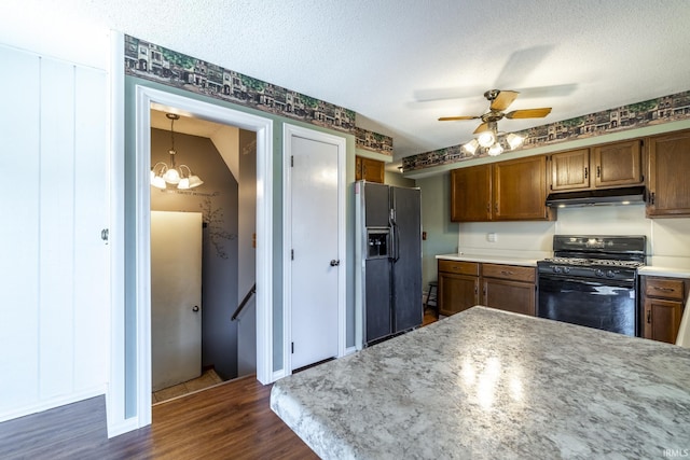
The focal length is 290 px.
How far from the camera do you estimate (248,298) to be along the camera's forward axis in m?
3.31

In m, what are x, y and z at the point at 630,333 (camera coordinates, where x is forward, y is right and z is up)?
(2.65, 2.59, -0.94)

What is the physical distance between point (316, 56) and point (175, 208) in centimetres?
277

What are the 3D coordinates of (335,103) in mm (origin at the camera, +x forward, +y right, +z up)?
(2861, -90, 1240)

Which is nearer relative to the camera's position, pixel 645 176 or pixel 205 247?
pixel 645 176

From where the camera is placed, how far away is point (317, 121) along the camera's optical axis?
276 cm

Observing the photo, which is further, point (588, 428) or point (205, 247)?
point (205, 247)

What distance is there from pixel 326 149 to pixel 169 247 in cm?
231

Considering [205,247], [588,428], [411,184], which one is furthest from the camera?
[411,184]

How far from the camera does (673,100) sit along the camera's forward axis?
8.79ft

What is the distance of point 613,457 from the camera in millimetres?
456

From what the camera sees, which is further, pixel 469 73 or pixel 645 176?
pixel 645 176

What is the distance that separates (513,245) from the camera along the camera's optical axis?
399cm

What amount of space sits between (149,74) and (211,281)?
2.82m

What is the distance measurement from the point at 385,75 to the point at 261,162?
122 cm

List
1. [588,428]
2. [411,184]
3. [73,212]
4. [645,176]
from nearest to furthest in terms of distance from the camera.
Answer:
1. [588,428]
2. [73,212]
3. [645,176]
4. [411,184]

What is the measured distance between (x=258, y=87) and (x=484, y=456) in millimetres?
2637

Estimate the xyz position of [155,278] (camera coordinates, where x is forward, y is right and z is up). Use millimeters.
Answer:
(3480, -2263, -580)

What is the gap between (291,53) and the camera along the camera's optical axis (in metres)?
2.03

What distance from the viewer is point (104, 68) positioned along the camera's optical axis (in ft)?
7.36

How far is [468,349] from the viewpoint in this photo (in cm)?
91

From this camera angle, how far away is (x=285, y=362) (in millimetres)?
2518

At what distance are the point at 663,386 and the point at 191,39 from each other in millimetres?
2656
